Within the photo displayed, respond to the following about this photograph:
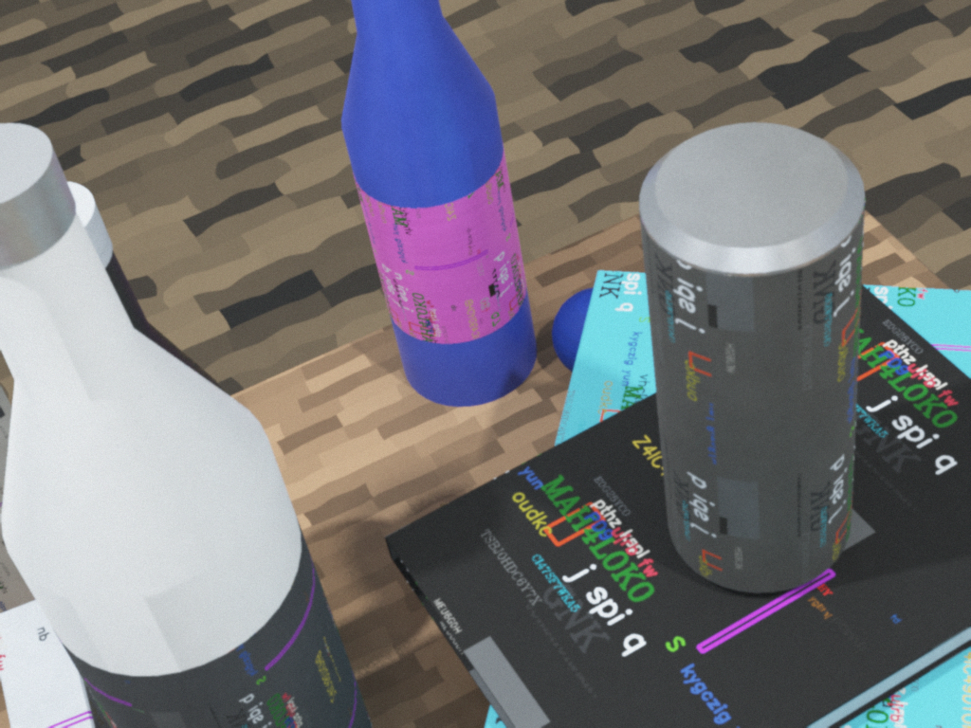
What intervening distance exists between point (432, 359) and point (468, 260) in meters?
0.059

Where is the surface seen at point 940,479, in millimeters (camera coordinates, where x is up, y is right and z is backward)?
(-34, 135, -482)

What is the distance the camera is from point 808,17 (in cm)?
185.0

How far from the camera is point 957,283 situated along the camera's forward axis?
1534 millimetres

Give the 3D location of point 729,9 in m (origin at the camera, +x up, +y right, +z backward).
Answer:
(0.411, 0.283, -1.880)

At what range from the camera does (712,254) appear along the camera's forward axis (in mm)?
370

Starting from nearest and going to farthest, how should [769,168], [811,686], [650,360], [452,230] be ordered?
[769,168] → [811,686] → [650,360] → [452,230]

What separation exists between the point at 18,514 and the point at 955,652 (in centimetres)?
25.9

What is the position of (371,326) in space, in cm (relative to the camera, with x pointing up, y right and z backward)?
(3.7, -11.3, -160.4)

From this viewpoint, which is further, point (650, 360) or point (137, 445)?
point (650, 360)

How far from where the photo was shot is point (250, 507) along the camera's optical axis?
1.414 ft

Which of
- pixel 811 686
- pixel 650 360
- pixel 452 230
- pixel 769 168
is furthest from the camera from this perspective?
pixel 452 230

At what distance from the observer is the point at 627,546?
48.1cm

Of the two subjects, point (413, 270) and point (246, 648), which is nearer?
point (246, 648)

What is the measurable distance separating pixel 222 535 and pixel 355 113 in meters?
0.229

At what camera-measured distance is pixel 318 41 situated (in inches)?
76.84

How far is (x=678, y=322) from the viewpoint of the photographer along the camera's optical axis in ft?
1.285

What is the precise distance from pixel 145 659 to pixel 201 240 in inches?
52.14

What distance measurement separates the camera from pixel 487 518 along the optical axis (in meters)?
0.495

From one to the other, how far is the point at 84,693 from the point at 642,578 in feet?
0.608

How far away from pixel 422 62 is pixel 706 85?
1250mm

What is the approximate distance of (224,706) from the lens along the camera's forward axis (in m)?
0.462

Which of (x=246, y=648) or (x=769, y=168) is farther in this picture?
(x=246, y=648)
